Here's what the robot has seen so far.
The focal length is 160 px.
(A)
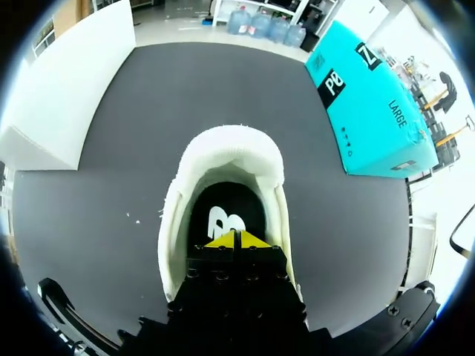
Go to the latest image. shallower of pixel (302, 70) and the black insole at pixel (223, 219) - The black insole at pixel (223, 219).
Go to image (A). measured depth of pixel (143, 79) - 0.19 m.
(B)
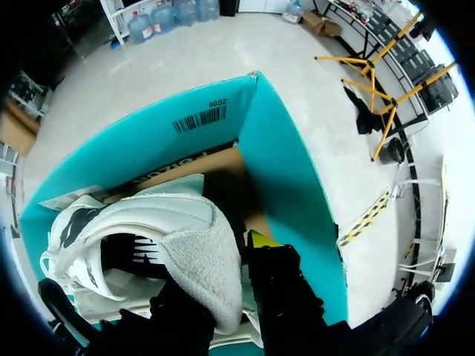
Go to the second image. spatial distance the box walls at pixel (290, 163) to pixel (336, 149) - 1.30 m.
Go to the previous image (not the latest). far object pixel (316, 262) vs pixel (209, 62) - Pixel (209, 62).
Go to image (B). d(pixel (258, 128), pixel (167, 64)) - 1.54 m.
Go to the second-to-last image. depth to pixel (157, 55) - 0.21 m.
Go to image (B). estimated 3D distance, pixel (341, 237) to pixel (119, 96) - 2.33 m.
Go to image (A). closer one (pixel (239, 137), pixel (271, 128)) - Pixel (239, 137).
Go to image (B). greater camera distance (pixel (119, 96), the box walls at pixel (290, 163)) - Pixel (119, 96).
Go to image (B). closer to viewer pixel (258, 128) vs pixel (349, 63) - Pixel (258, 128).
